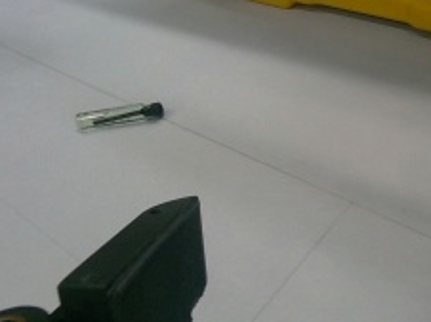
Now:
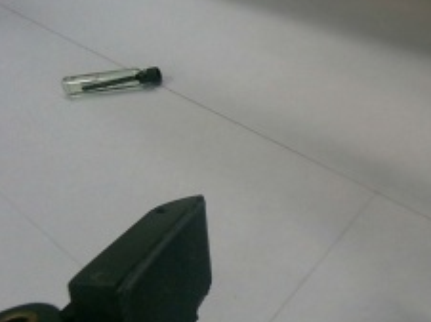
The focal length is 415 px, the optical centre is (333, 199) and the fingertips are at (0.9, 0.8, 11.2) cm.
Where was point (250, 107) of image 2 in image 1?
[242, 134]
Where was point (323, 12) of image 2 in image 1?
[307, 50]
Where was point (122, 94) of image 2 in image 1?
[128, 127]
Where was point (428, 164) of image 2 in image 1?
[398, 178]
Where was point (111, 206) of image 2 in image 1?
[119, 223]
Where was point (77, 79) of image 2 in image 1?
[88, 115]
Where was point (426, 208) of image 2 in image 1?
[397, 216]
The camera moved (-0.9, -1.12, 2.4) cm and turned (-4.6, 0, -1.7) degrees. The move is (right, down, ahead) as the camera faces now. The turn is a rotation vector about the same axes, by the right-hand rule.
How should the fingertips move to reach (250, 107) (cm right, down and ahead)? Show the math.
Same point in image 1: (242, 134)
Lens distortion: small
With the camera's turn undone = (242, 134) rotated by (4.6, 0, 1.7) degrees = (243, 97)
Shift in y = 97 - 107 = -10 px
Pixels from centre = 97 - 199 = -102 px
Depth = (focal length * move down - pixels from centre * move ahead) / shift = (415 * (-1.12) - (-102) * 2.4) / (-10) = (-464.8 - (-244.8)) / (-10) = -220 / (-10) = 22.0 cm
Right of the camera = (x - centre x) * depth / focal length = (250 - 333) * 22.0 / 415 = -4.4 cm
Down from the camera = (y - centre y) * depth / focal length = (107 - 199) * 22.0 / 415 = -4.9 cm
From the fingertips = (right, down, depth) - fingertips = (-4.4, -4.9, 22.0) - (0.9, 0.8, 11.2) = (-5.3, -5.7, 10.8) cm
Between the fingers? no
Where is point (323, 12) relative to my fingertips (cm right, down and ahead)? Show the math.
Same point in image 1: (307, 50)
Lens distortion: small
With the camera's turn undone = (307, 50) rotated by (4.6, 0, 1.7) degrees = (311, 10)
Shift in x = 311 - 323 = -12 px
Pixels from centre = 311 - 333 = -22 px
Depth = (focal length * move right - pixels from centre * move ahead) / shift = (415 * (-0.9) - (-22) * 2.4) / (-12) = (-373.5 - (-52.8)) / (-12) = -320.7 / (-12) = 26.7 cm
Right of the camera = (x - centre x) * depth / focal length = (323 - 333) * 26.7 / 415 = -0.6 cm
Down from the camera = (y - centre y) * depth / focal length = (12 - 199) * 26.7 / 415 = -12.0 cm
From the fingertips = (right, down, depth) - fingertips = (-0.6, -12.0, 26.7) - (0.9, 0.8, 11.2) = (-1.5, -12.8, 15.5) cm
Between the fingers? no
